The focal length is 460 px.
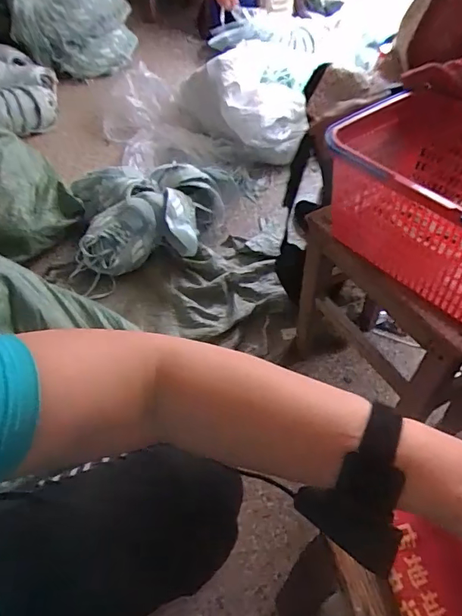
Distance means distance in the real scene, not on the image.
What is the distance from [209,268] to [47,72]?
1.01 metres

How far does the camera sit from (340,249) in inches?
27.45

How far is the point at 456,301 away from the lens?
592 millimetres

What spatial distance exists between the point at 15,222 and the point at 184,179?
0.44 metres

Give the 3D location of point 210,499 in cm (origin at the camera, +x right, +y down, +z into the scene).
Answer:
(-2.0, 18.6, 45.1)

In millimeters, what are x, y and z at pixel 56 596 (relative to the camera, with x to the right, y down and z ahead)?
(-171, 283, 455)

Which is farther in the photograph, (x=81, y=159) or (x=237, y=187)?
(x=81, y=159)

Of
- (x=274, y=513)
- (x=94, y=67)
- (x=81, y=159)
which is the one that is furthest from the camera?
(x=94, y=67)

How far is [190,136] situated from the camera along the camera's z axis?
5.079 feet

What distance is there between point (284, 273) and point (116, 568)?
0.89m

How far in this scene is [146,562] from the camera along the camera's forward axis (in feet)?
1.52

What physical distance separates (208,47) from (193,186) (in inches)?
42.59

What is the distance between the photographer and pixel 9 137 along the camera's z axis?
1.16 metres

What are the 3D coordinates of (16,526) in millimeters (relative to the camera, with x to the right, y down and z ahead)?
(-206, 209, 445)

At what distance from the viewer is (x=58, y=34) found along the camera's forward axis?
1706 millimetres

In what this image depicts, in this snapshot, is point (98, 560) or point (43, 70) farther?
point (43, 70)

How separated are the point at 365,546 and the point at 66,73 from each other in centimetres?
204.5

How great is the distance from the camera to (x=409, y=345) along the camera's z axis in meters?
1.11

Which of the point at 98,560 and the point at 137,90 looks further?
the point at 137,90

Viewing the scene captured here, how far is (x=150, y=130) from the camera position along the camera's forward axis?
64.07 inches

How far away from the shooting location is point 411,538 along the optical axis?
0.40 m

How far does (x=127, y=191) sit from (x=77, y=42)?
2.913ft

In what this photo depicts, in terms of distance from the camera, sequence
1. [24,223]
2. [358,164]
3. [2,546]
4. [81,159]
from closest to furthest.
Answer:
[2,546], [358,164], [24,223], [81,159]
